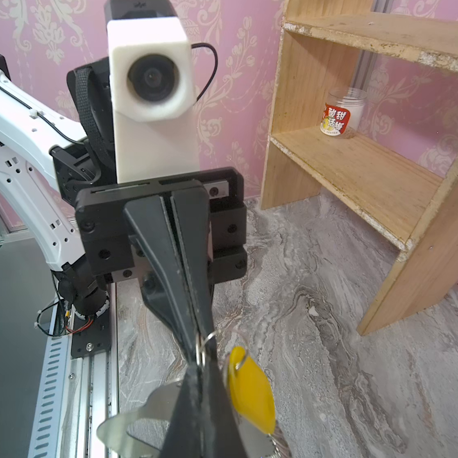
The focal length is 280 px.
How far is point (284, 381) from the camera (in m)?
0.47
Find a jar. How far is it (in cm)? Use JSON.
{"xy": [345, 103], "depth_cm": 59.6}
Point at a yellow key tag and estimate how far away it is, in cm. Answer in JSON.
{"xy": [244, 390], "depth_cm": 10.1}
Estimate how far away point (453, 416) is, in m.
0.42
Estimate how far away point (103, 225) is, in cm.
15.0
